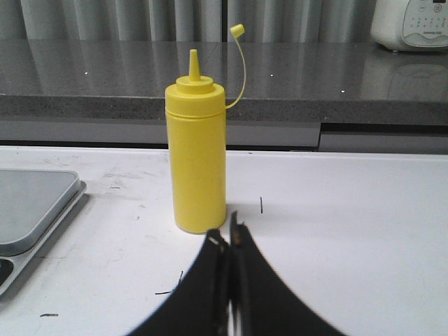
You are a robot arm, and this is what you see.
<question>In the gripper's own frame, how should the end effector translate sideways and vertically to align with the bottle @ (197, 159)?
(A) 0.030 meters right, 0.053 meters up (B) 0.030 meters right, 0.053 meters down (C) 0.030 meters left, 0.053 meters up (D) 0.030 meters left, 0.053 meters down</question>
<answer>(D) 0.030 meters left, 0.053 meters down</answer>
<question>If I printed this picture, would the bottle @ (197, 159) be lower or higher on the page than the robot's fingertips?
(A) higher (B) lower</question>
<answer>(A) higher</answer>
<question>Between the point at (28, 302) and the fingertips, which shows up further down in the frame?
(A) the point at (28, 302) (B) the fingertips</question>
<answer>(A) the point at (28, 302)</answer>
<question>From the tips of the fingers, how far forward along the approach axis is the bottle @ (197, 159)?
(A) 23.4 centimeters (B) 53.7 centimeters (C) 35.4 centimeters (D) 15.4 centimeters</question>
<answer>(A) 23.4 centimeters</answer>
